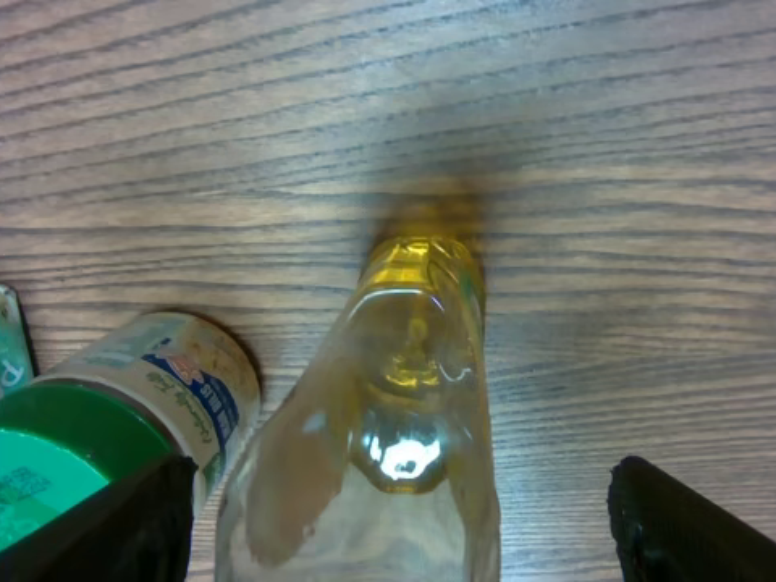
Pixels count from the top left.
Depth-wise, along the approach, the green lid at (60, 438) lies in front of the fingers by 0.030 m.
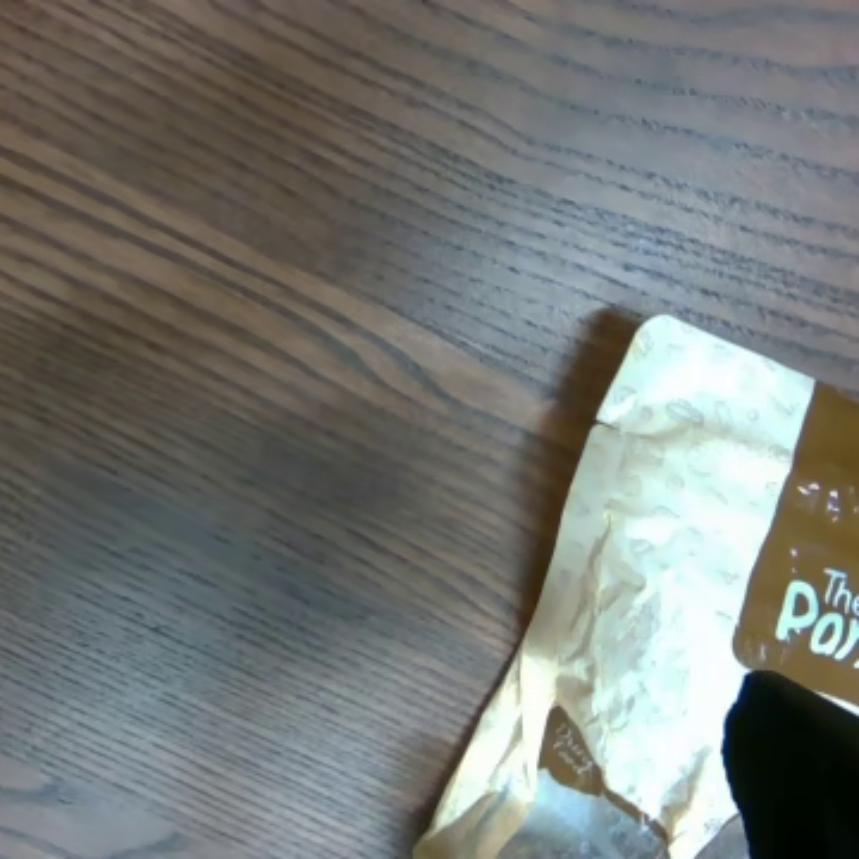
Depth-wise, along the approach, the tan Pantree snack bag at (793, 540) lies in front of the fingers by 0.073 m.
